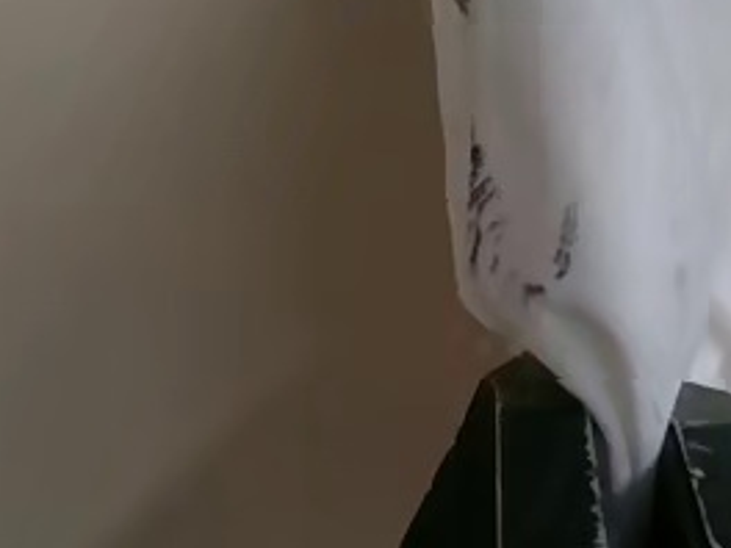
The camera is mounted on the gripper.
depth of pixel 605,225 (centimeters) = 7
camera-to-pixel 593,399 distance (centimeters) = 7
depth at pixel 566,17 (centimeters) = 8
